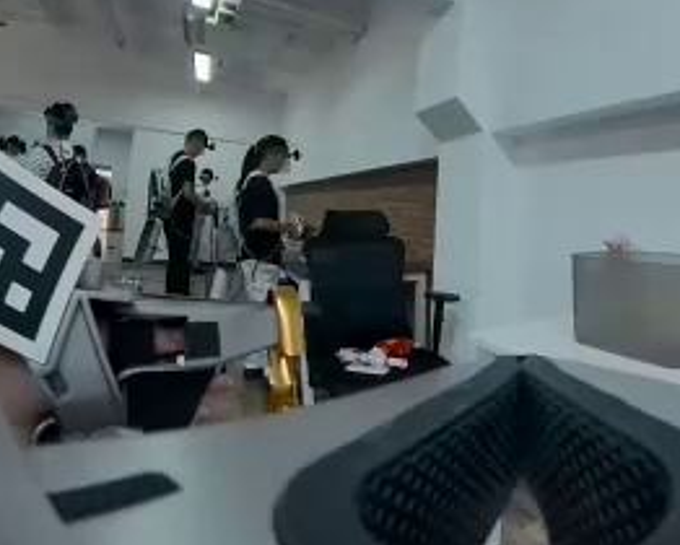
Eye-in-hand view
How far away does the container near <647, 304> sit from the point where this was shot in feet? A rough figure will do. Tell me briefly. 2 feet.
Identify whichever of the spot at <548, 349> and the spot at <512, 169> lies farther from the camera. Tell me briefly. The spot at <512, 169>.
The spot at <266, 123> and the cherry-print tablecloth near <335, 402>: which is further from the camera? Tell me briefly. I don't see the cherry-print tablecloth anywhere in the frame.
